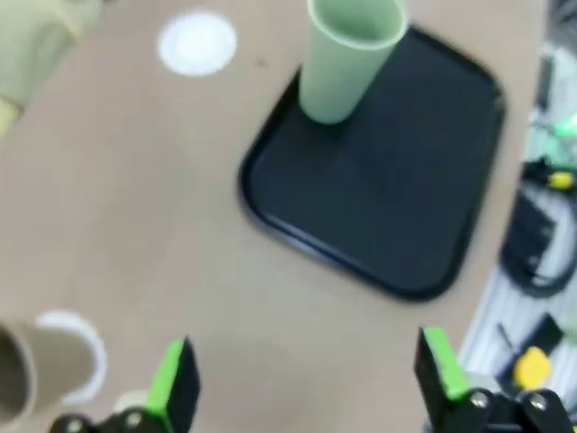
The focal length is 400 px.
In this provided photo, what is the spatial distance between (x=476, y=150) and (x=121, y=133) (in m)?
0.425

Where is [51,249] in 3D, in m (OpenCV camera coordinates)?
(-0.259, 0.037, 0.388)

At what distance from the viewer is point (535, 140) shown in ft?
2.147

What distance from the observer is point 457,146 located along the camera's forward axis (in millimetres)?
460

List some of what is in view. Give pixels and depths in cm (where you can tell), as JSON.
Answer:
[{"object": "table", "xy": [140, 225], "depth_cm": 40.5}, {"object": "bare coaster", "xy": [196, 43], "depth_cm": 46.3}, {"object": "green cup", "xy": [351, 43]}, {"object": "taupe cup", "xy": [1, 362], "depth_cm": 27.8}]

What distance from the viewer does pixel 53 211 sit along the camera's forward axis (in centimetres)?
39.8

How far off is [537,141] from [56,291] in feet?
2.635

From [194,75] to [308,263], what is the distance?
10.08 inches

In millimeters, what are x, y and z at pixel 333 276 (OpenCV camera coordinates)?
(47, 62, 412)

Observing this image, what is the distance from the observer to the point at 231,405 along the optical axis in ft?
1.219

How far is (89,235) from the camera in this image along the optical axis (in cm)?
39.7

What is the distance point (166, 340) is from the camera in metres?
0.381

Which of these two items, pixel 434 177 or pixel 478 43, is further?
pixel 478 43

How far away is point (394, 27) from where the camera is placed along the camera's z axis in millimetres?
329

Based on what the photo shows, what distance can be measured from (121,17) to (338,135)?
332 millimetres

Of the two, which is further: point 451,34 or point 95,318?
point 451,34

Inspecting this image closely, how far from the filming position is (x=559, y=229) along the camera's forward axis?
2.014 ft

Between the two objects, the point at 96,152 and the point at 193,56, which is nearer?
the point at 96,152
